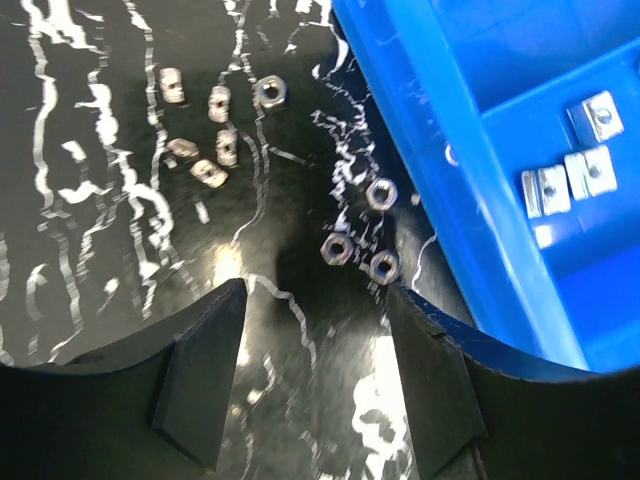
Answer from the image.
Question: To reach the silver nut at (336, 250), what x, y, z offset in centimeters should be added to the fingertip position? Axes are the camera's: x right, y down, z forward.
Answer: (0.9, -1.6, 3.8)

